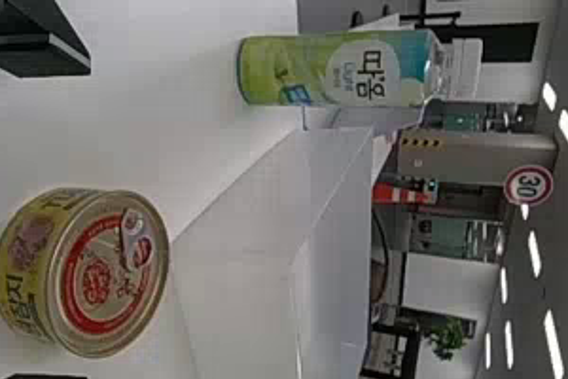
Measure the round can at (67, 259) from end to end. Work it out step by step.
True size ≈ 8.0 cm
Endpoints: (4, 235), (161, 295)
Size in pixels = sqrt((161 - 4)^2 + (295 - 235)^2) = 168 px
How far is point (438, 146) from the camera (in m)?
7.506
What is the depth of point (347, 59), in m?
0.294
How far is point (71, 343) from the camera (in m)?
0.171
